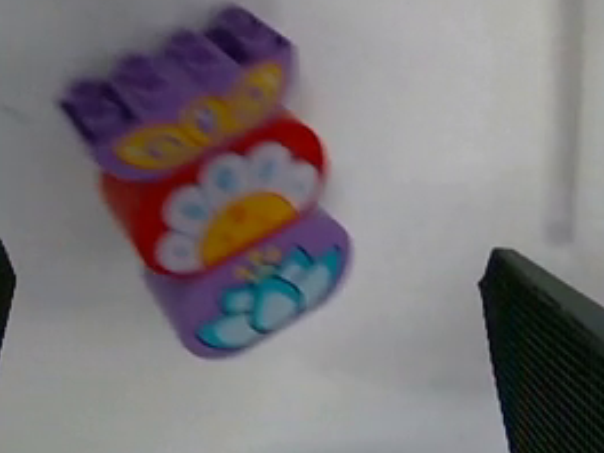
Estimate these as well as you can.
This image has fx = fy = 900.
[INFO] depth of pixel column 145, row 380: 324 millimeters.
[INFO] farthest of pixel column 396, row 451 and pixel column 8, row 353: Pixel column 396, row 451.
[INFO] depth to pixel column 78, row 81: 252 millimeters.
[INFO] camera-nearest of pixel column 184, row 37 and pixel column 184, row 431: Pixel column 184, row 37.
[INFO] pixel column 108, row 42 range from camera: 251 millimeters.
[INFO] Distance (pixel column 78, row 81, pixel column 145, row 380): 121 millimeters.
